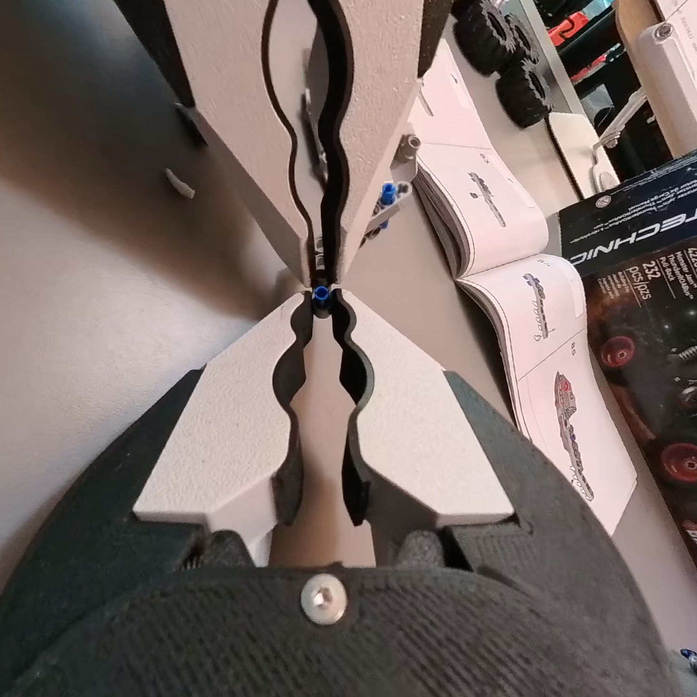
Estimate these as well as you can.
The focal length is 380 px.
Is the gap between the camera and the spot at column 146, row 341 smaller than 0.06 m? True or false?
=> False
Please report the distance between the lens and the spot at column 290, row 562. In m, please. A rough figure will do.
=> Approximately 0.13 m
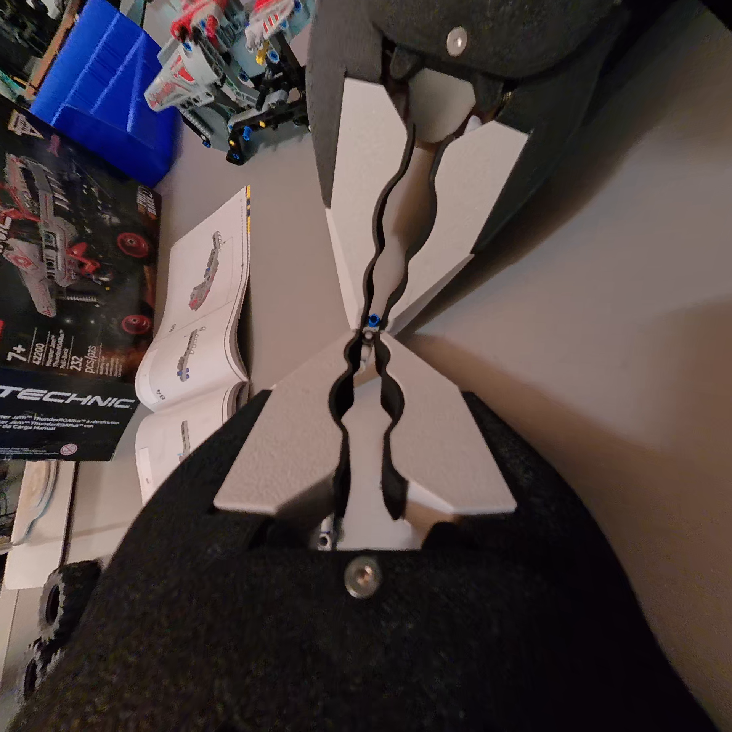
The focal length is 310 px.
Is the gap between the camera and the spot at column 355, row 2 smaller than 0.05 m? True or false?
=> False
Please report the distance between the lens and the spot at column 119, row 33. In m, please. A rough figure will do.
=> Approximately 0.41 m
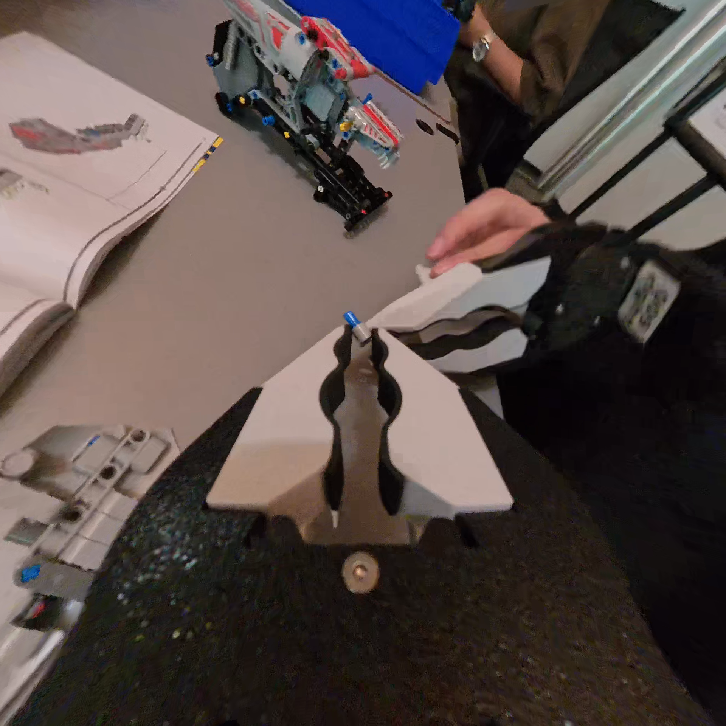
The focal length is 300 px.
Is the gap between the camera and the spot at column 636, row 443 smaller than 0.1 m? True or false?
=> False
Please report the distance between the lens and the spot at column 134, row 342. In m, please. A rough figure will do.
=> Approximately 0.15 m
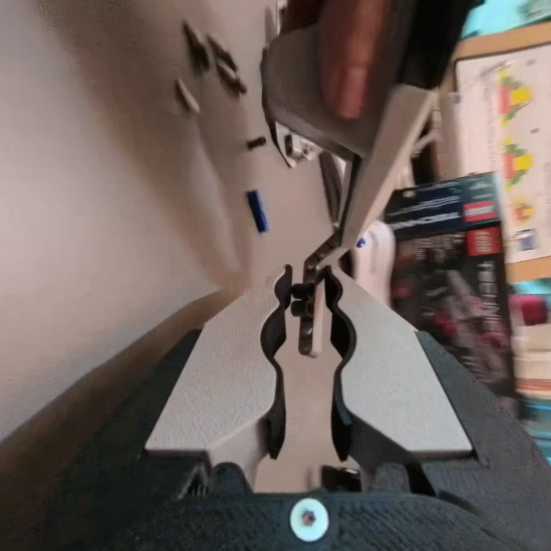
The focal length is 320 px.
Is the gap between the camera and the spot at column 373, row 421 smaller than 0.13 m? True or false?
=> True
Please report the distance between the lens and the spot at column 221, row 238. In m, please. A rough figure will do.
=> Approximately 0.16 m
